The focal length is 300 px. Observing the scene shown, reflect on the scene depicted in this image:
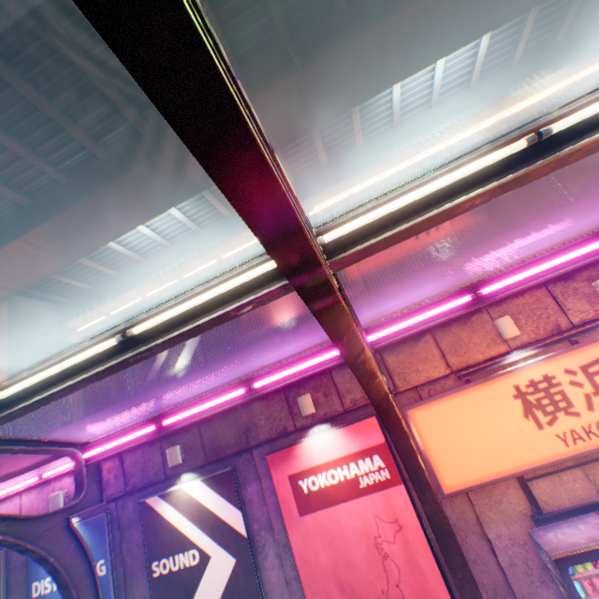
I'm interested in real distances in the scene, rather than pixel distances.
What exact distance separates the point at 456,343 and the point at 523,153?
4223mm

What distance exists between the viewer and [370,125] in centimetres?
1343

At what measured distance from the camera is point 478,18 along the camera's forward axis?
909 cm

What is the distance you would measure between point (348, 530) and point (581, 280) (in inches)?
268

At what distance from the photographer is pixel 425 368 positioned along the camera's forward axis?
6.39 m

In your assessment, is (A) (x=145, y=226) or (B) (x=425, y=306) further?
(A) (x=145, y=226)

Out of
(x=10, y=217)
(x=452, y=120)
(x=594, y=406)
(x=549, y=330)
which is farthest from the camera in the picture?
(x=452, y=120)

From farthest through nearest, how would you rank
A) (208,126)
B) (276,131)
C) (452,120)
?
(452,120) > (276,131) > (208,126)

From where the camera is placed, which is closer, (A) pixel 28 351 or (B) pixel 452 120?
(B) pixel 452 120

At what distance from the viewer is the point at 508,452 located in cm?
542

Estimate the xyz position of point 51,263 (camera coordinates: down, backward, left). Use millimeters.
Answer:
(-1456, -12102, 10041)

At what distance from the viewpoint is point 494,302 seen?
633 centimetres

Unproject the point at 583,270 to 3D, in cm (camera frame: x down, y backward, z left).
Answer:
(-59, -602, -571)

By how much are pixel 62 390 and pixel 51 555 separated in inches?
175

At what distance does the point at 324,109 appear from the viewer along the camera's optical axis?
10086mm

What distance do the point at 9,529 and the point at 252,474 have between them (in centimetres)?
440

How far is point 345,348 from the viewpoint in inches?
125

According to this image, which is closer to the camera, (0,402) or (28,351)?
(0,402)

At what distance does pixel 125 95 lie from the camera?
9266 mm

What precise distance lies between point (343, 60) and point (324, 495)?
11461mm

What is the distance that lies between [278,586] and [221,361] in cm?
488

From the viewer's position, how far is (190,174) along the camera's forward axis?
10578 mm

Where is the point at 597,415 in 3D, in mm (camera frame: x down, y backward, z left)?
(2007, -5199, -5175)
